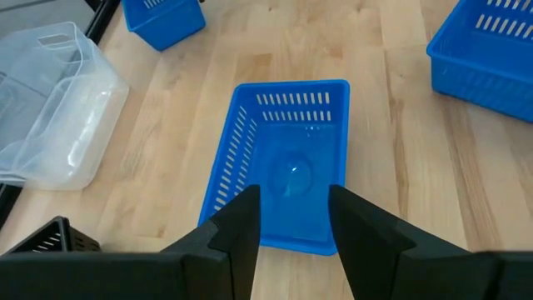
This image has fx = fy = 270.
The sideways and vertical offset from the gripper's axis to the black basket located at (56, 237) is 22.4 cm to the left and 11.6 cm down.
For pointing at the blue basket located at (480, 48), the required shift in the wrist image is up.
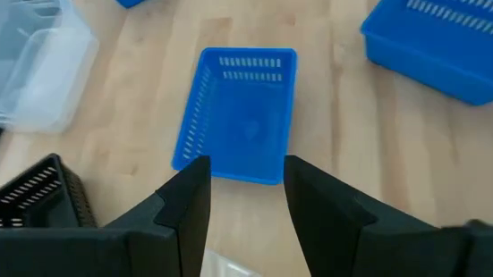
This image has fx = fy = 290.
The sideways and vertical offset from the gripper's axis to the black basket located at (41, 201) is 24.5 cm to the left and 17.2 cm down.
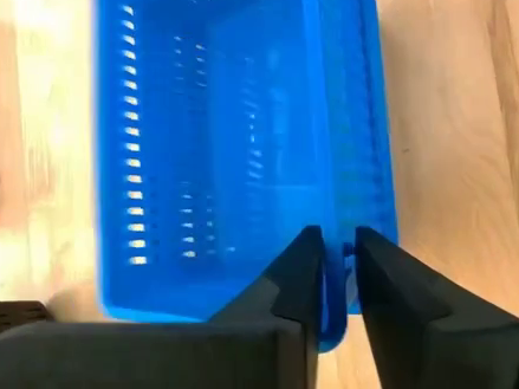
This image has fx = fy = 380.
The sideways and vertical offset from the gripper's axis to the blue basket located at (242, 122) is 4.1 cm to the left and 1.7 cm up.
